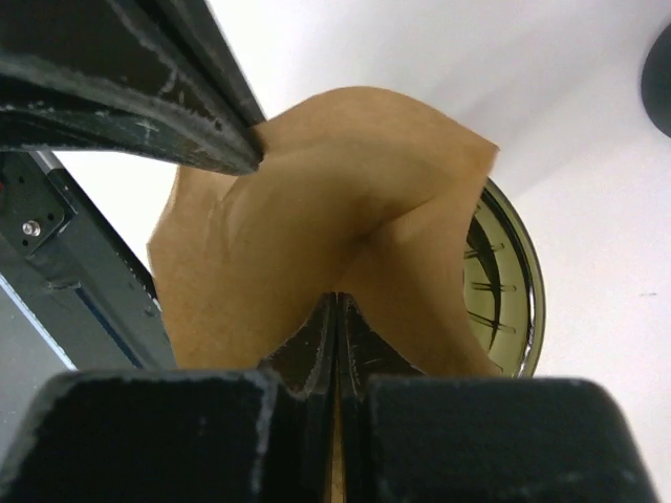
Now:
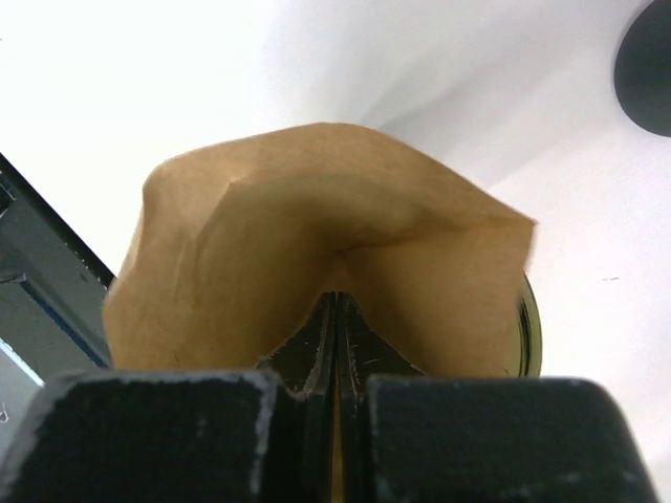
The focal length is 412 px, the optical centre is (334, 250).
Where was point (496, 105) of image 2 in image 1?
[520, 120]
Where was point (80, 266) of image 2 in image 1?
[128, 275]
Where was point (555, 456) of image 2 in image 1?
on the gripper
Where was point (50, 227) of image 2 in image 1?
[105, 238]
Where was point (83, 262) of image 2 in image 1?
[131, 271]
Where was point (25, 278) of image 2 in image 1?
[80, 285]
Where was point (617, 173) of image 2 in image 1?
[647, 184]
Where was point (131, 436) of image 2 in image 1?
on the gripper
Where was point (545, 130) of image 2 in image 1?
[570, 143]
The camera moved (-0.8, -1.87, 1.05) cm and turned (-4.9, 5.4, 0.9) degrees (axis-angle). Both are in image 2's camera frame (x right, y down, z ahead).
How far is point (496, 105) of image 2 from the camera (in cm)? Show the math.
Match in image 1: (520, 120)
Lens distortion: small
Without the rotation = (520, 120) rotated by (4.9, -5.4, -0.9) degrees = (478, 83)
Parallax in y = 83 - 105 = -22 px
Pixels from centre = 83 - 250 = -167 px
Depth = (focal length * move down - pixels from centre * move ahead) / parallax = (412 * (-1.87) - (-167) * 1.05) / (-22) = (-770.44 - (-175.35)) / (-22) = -595.09 / (-22) = 27.0 cm
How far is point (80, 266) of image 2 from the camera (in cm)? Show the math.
Match in image 1: (128, 275)
Lens distortion: small
Without the rotation = (128, 275) rotated by (4.9, -5.4, -0.9) degrees = (78, 244)
Parallax in y = 244 - 266 = -22 px
Pixels from centre = 244 - 250 = -6 px
Depth = (focal length * move down - pixels from centre * move ahead) / parallax = (412 * (-1.87) - (-6) * 1.05) / (-22) = (-770.44 - (-6.3)) / (-22) = -764.14 / (-22) = 34.7 cm
